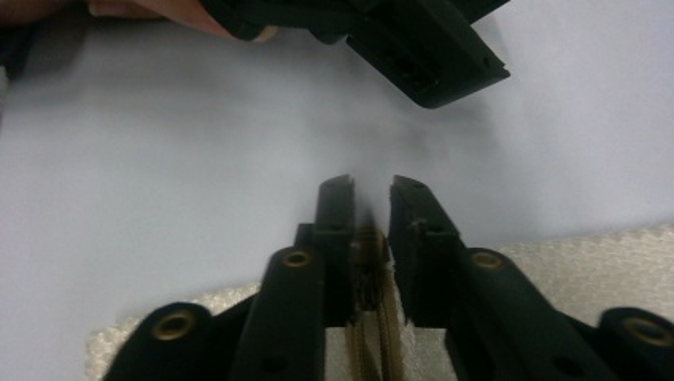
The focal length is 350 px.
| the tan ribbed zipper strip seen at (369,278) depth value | 9.2 centimeters |
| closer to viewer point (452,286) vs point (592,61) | point (452,286) |
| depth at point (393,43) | 8.9 centimeters |
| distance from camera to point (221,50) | 13.9 centimeters |
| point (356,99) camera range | 13.2 centimeters |
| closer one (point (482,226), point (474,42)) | point (474,42) |
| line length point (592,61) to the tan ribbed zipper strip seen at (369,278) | 12.9 centimeters |
